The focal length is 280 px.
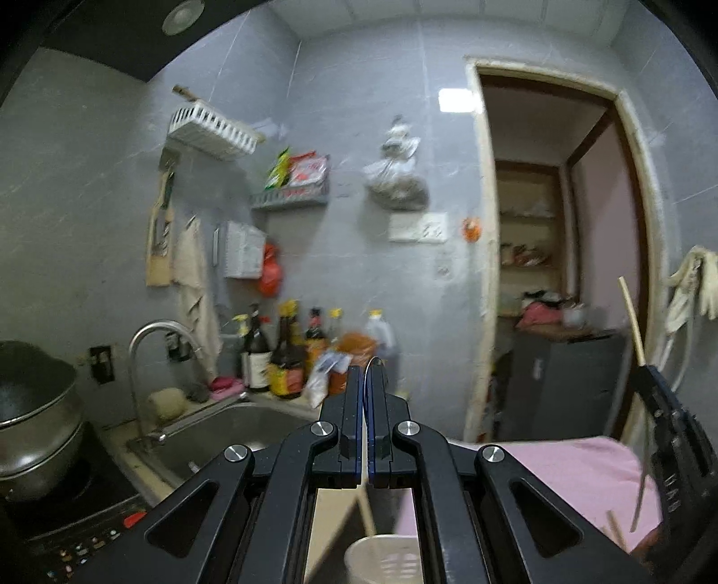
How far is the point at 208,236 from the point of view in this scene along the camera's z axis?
2.269 feet

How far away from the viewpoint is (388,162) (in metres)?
0.734

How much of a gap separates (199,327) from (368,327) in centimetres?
46.7

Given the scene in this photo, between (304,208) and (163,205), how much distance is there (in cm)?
49.7

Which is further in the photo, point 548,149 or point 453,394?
point 548,149

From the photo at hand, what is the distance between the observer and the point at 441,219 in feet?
2.529

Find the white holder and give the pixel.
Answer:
(386, 557)

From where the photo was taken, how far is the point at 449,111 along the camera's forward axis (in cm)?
73.6

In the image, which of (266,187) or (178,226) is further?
(266,187)

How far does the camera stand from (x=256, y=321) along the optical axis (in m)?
0.771

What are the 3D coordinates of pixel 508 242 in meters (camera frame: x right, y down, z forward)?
(1.157, -0.471, 1.896)

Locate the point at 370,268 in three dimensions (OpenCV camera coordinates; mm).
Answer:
(31, -106, 849)

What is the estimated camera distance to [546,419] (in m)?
0.991

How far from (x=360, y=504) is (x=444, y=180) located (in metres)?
0.851

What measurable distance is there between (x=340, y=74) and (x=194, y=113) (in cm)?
71.0

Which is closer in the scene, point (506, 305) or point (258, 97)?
point (258, 97)

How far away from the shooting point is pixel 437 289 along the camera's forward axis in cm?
79.2

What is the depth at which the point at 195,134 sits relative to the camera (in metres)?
0.502
